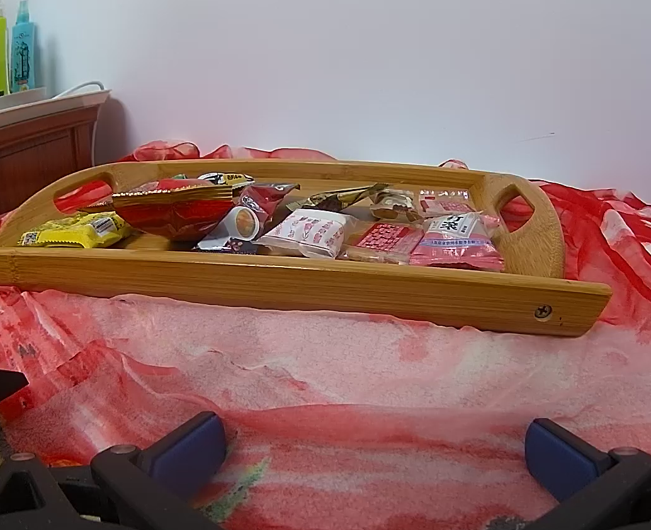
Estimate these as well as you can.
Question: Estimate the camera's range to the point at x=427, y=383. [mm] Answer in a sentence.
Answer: The point at x=427, y=383 lies at roughly 172 mm from the camera.

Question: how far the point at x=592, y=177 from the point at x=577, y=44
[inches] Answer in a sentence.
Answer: Measured in 3D, the distance from the point at x=592, y=177 to the point at x=577, y=44 is 7.9 in.

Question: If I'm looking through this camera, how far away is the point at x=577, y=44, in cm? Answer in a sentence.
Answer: In camera coordinates, the point at x=577, y=44 has a depth of 54.3 cm.

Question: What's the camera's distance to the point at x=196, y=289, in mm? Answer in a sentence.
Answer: Along the camera's viewing axis, the point at x=196, y=289 is 221 mm out.

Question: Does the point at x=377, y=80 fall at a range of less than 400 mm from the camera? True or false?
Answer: False

